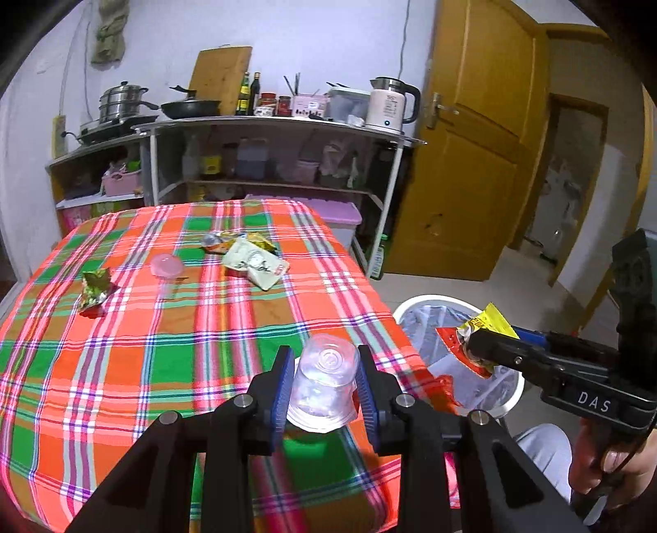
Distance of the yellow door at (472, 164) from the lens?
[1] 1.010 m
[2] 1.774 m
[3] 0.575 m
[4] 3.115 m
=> 1
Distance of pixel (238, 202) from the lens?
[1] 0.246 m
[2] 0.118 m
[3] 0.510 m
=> 3
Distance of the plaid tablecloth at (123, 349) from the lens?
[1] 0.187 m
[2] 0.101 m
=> 1
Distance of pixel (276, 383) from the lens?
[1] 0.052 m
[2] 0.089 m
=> 2
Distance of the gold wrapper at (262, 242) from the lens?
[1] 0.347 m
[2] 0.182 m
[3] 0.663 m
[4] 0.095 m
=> 1
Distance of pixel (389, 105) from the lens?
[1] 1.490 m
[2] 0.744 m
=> 2
